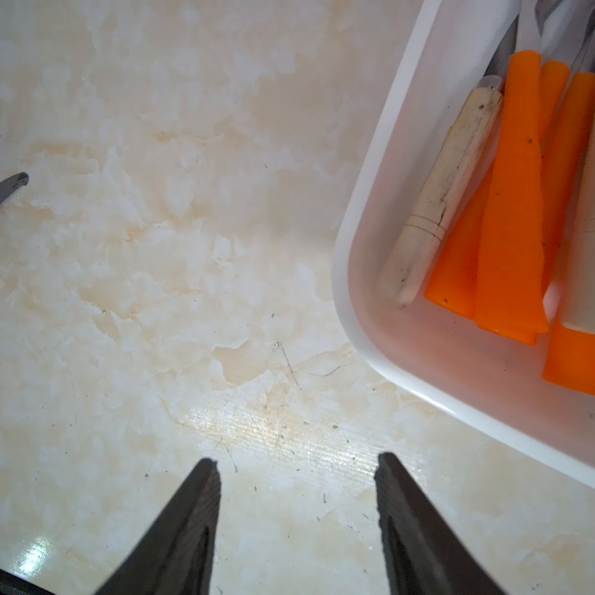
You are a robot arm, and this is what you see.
> How much should the end effector move right or left, up or down, and forward or back to get to the pale wooden handle near 440,197? I need it in centimetres.
right by 7.9cm, up by 4.6cm, forward by 13.1cm
